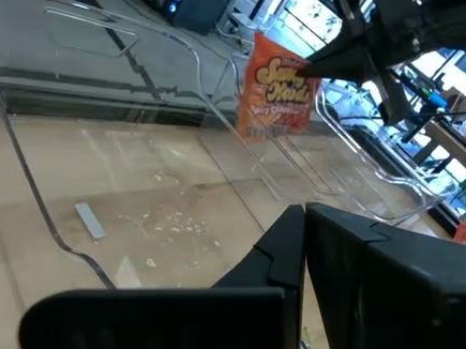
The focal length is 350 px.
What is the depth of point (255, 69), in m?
0.373
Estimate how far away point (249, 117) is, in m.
0.402
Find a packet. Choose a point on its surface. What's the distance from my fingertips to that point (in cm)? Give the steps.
Where the fingertips would meet: pixel (303, 220), depth ~ 11.0 cm
Packet: pixel (273, 97), depth ~ 40.4 cm
Forward = object depth - fingertip depth = 40.4 - 11.0 = 29.4 cm
Right of the fingertips ~ -0.7 cm
Down from the fingertips ~ -9.1 cm
Straight-line distance = sqrt(forward**2 + right**2 + down**2) = sqrt(29.4**2 + (-0.7)**2 + (-9.1)**2) = 30.8 cm
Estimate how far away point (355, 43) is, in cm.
38.4
